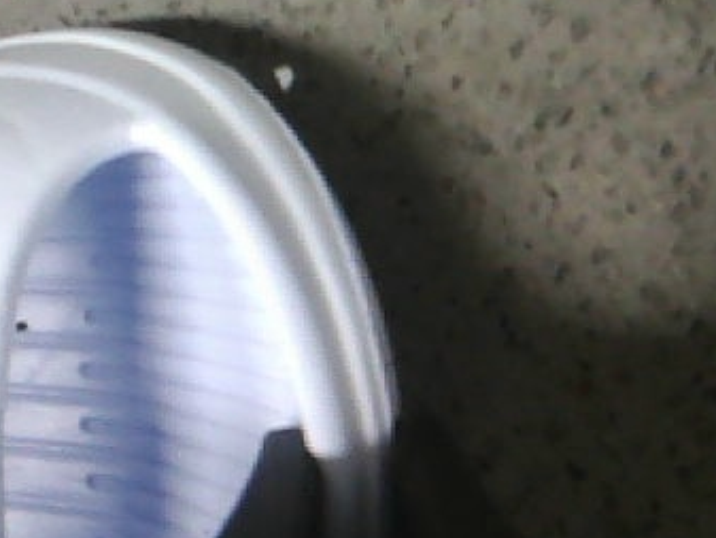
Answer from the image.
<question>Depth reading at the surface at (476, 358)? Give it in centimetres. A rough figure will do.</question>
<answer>15</answer>
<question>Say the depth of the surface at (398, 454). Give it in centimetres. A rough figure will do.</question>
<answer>10</answer>
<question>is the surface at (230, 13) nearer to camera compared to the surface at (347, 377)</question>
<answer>no</answer>
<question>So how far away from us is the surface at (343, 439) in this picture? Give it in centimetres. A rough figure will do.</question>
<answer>11</answer>
